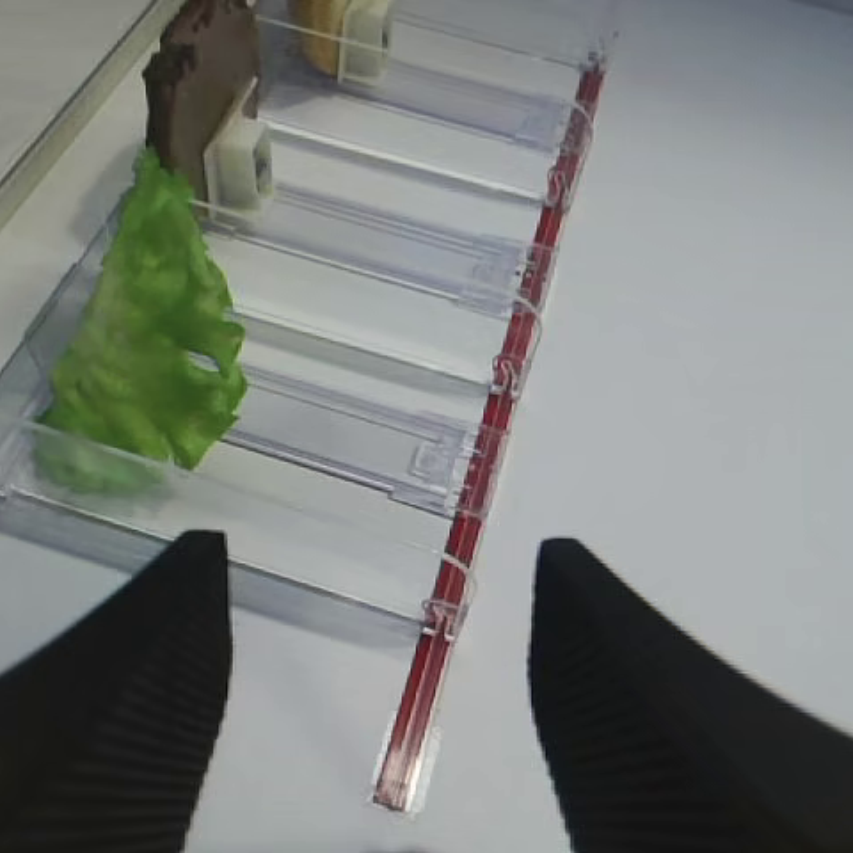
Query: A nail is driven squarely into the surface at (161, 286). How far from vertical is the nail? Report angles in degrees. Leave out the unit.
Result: 47
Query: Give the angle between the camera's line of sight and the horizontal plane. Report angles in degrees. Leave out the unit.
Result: 57
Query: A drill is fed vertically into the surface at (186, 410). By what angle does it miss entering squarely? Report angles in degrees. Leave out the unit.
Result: 72
